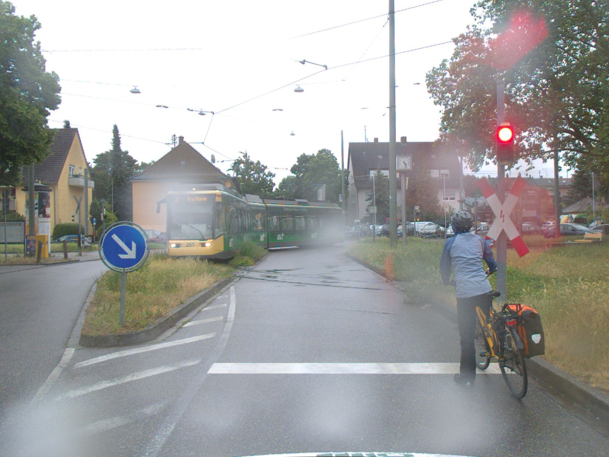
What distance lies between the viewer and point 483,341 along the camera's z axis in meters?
6.35

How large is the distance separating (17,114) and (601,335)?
27.3 metres

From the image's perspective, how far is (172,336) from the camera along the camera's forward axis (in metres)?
8.70

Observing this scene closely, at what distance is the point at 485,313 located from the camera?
6209 millimetres

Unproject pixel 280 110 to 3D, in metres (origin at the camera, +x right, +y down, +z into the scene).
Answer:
(-0.93, -4.40, 24.04)

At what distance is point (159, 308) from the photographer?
34.3 ft

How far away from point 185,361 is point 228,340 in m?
0.67

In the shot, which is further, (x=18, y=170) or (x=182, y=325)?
(x=18, y=170)

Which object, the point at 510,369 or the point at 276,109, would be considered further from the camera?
the point at 276,109

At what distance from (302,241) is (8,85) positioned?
2120 centimetres

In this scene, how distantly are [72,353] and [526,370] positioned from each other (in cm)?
577

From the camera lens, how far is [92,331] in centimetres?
837

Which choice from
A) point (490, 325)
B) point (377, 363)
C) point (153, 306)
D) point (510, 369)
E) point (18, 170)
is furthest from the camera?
point (18, 170)

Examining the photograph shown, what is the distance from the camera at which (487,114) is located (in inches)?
1374

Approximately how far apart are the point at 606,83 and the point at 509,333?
96.5 ft

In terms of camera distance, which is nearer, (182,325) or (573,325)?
(573,325)

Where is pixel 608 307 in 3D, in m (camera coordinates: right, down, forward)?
(3.55, 0.88, 7.04)

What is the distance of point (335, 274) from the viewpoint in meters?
19.4

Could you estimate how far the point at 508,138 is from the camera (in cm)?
3675

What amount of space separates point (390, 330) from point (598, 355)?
129 inches

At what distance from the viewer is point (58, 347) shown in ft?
27.4

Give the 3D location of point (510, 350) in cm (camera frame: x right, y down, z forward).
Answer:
(199, 112, 587)

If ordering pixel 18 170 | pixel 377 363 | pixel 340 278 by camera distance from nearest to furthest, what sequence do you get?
pixel 377 363, pixel 340 278, pixel 18 170
